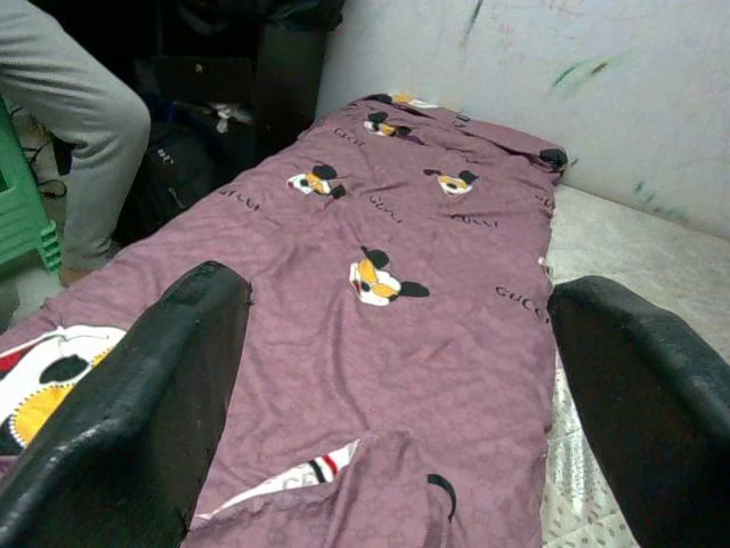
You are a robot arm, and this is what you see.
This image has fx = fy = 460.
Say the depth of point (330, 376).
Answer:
Looks like 52.8 cm.
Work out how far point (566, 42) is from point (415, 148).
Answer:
It comes to 47.1 cm.
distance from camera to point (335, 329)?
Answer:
Maybe 59.1 cm.
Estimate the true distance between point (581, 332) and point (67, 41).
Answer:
Just about 108.6 cm.
